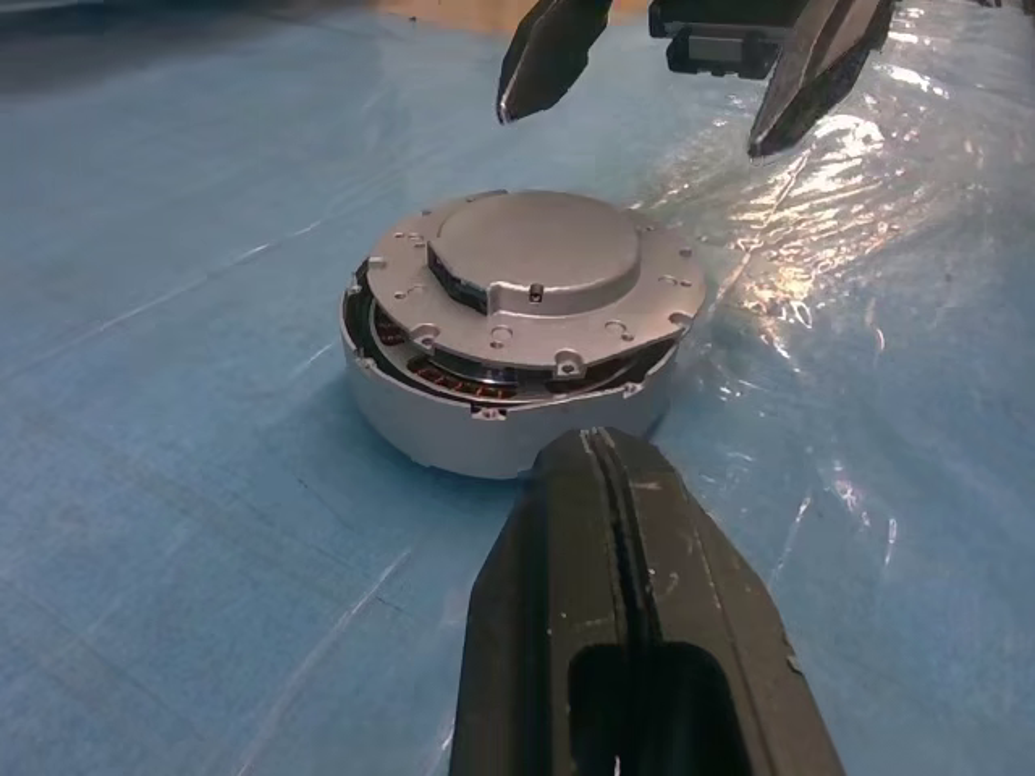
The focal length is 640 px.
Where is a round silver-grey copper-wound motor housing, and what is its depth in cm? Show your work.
Pixel: (515, 319)
Edge pixels: (342, 334), (684, 334)
Apparent span = 684 - 342 = 342 px
Physical span ~ 8.6 cm
Distance = focal length * physical span / apparent span = 640 * 8.6 / 342 = 16.1 cm
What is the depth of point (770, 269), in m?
0.25
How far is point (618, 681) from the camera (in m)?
0.06
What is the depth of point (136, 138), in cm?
34.3
